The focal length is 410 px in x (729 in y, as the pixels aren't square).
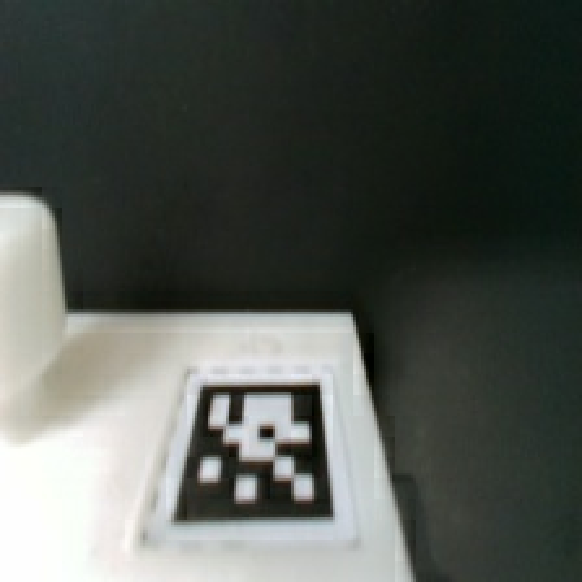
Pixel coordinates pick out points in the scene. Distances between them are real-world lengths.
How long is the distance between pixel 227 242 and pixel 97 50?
36 millimetres

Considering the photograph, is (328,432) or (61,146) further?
(61,146)

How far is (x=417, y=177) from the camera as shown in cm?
9.5

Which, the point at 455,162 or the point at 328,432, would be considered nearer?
the point at 328,432

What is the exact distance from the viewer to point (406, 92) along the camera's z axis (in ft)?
0.298

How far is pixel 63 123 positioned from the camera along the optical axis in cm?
9.2

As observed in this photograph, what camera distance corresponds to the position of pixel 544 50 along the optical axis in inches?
3.52

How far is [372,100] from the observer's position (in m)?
0.091

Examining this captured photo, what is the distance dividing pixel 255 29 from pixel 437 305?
0.184ft

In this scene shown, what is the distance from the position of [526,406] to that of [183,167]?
0.092 meters

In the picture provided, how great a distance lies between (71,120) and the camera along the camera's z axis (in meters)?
0.092

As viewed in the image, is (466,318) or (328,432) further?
(466,318)

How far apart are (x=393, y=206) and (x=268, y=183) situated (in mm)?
29

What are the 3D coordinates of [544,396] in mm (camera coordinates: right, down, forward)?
(64, 16, 105)

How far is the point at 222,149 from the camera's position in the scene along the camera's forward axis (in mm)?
93

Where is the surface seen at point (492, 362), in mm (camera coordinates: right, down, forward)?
(49, 11, 103)

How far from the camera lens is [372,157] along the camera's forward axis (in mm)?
94
